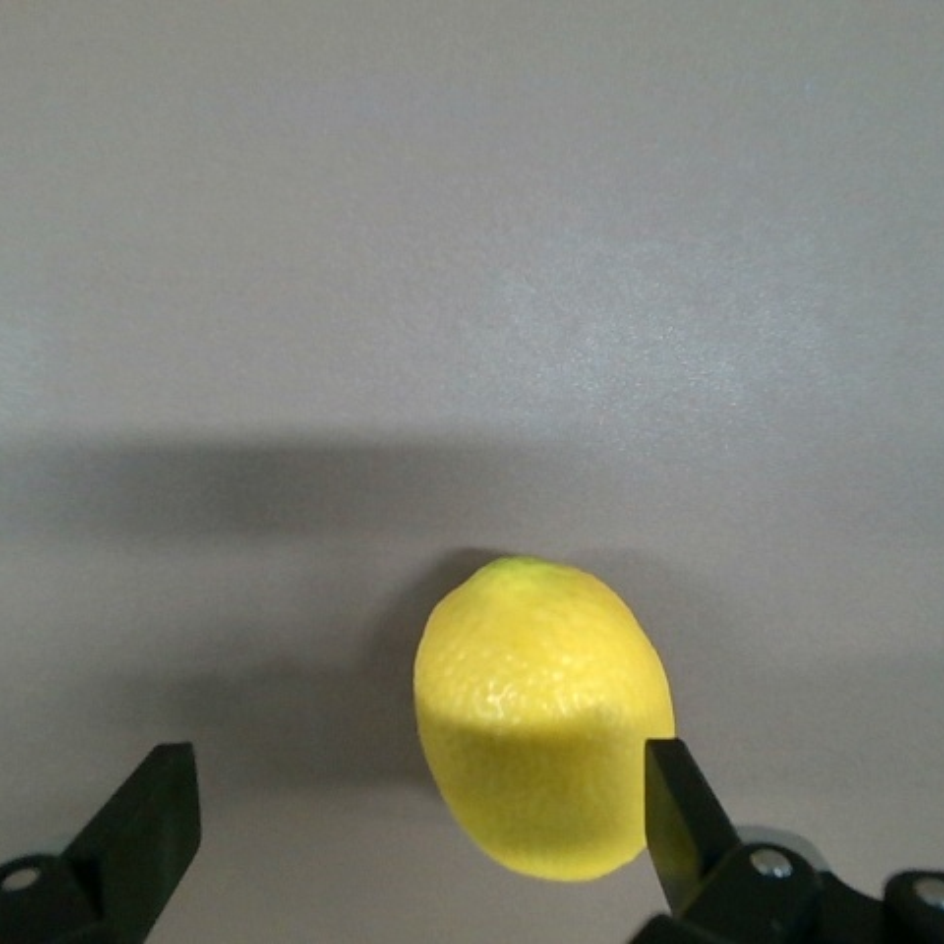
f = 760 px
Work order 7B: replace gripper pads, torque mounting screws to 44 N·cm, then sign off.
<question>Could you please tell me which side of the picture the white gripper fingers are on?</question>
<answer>The gripper fingers are black, on both sides.</answer>
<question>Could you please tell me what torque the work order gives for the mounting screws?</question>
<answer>44 N·cm</answer>
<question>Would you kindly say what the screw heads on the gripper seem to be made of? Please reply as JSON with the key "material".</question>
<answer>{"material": "metal"}</answer>
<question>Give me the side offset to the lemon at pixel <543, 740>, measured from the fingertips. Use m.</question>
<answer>Right: 0.027 meters</answer>
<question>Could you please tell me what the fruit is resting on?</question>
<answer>The fruit is resting on a plain grey surface.</answer>
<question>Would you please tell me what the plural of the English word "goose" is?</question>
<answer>Geese</answer>
